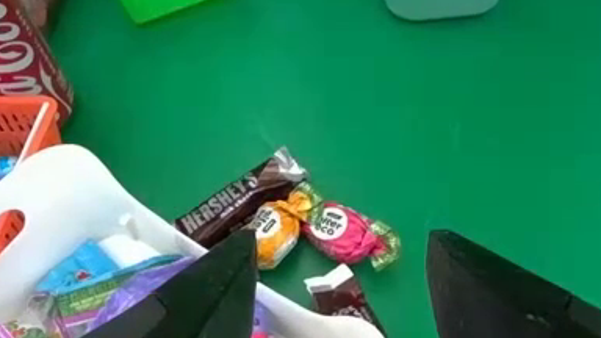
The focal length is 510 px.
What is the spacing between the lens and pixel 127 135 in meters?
0.346

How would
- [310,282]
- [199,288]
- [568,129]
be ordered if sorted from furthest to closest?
1. [568,129]
2. [310,282]
3. [199,288]

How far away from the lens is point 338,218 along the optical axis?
277 mm

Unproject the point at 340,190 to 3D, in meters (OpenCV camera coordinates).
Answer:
(0.024, 0.013, 0.315)

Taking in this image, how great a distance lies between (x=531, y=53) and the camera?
37.4 centimetres

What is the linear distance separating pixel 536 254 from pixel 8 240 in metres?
0.283

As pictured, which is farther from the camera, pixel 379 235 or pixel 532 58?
pixel 532 58

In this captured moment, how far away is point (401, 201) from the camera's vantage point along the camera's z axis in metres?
0.309

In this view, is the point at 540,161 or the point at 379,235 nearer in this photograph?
the point at 379,235

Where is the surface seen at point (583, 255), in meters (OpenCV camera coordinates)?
(0.156, 0.048, 0.285)

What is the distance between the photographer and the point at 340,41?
15.31 inches

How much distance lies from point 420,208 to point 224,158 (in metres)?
0.128

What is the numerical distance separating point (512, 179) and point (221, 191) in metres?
0.177

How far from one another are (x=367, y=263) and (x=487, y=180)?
9.4 centimetres

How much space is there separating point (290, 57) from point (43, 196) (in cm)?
20.6

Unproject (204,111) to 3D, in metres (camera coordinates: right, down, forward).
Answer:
(-0.068, -0.040, 0.355)

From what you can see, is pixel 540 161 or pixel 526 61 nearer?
pixel 540 161

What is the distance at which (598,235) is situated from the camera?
0.957ft

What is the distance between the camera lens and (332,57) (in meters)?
0.379

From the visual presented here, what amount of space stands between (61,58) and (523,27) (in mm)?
359

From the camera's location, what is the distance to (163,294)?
74mm

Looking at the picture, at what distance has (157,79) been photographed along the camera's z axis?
1.230 ft

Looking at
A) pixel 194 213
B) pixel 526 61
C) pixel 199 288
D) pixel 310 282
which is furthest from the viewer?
pixel 526 61
